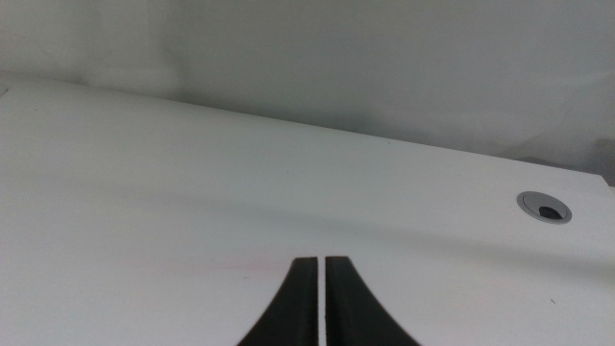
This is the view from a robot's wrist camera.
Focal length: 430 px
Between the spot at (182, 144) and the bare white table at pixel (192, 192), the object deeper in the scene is the spot at (182, 144).
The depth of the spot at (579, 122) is 577 mm.
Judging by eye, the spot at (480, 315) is 339 mm from the camera.
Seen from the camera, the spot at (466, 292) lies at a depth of 356 mm.
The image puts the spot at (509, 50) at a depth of 533 mm.
